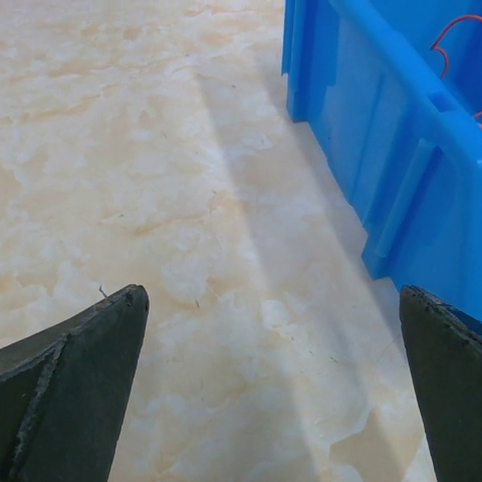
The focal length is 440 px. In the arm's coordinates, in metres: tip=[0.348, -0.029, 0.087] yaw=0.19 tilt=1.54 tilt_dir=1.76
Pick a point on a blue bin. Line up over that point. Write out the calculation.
Blue bin: at (416, 161)
Spot straight below the gripper: (272, 376)
Gap right in the picture: about 0.054 m
Gap up in the picture: about 0.046 m
Picture right, in the arm's axes = (cos(yaw), sin(yaw)) = (cos(0.19), sin(0.19)) = (0.982, 0.189)
Picture up, in the arm's axes = (-sin(yaw), cos(yaw)) = (-0.189, 0.982)
Move = gap right * picture right + gap up * picture up = 0.054 * (0.982, 0.189) + 0.046 * (-0.189, 0.982) = (0.044, 0.055) m
Goal = tip + move = (0.348, -0.029) + (0.044, 0.055) = (0.392, 0.026) m
Distance to move = sqrt(0.044^2 + 0.055^2) = 0.070 m
Lined up before moving (within 0.02 m)? 0.070 >= 0.02, so no
